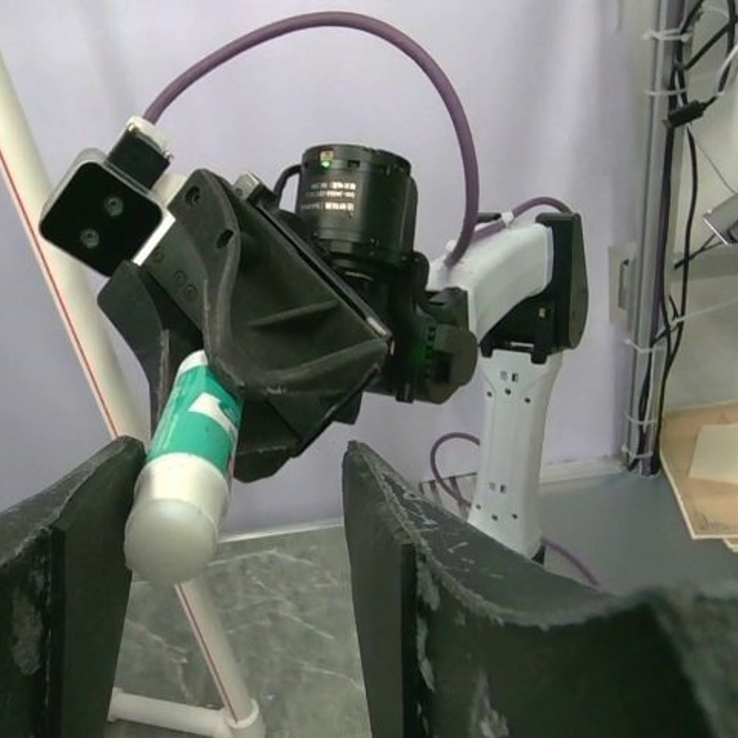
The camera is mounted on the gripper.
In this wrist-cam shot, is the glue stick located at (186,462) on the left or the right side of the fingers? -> left
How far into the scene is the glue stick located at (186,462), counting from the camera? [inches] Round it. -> 5
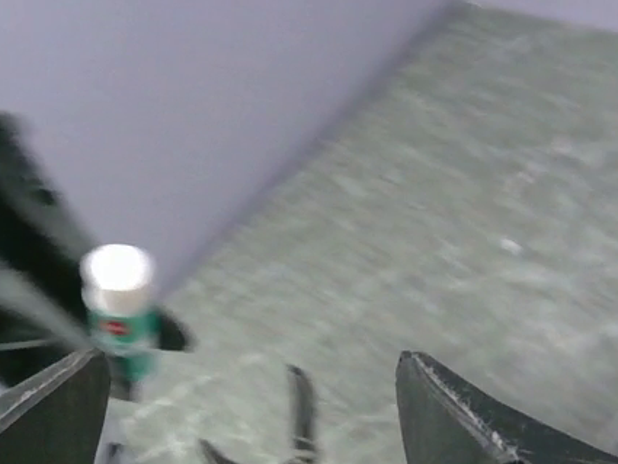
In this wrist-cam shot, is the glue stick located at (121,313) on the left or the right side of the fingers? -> left
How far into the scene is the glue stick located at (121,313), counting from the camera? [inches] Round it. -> 8
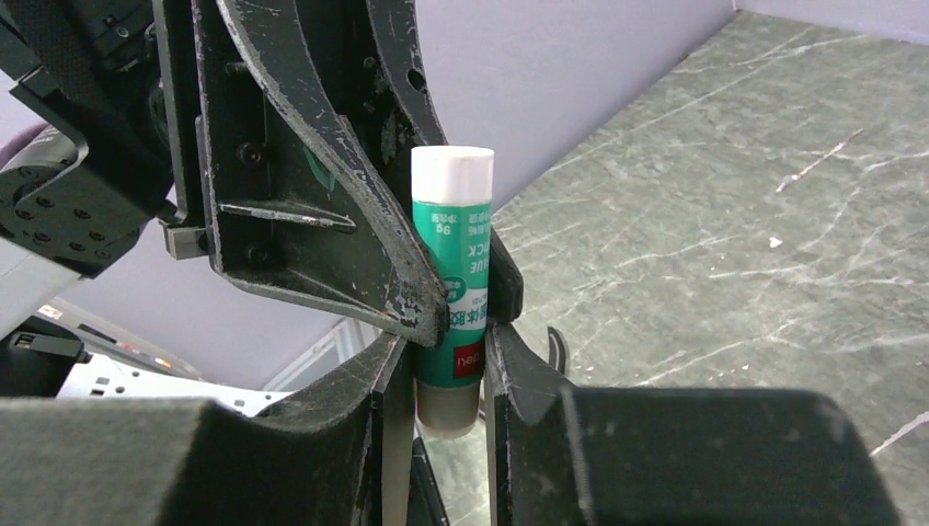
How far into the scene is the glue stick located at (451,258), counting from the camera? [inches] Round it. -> 4
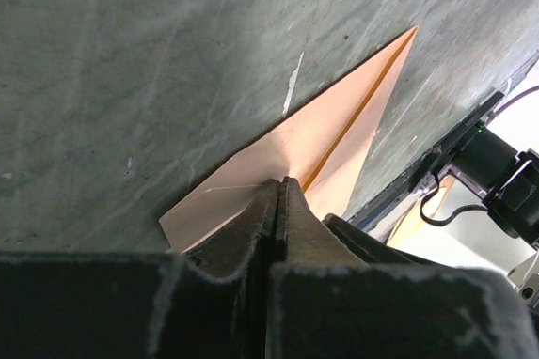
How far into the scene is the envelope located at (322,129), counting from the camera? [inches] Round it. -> 6
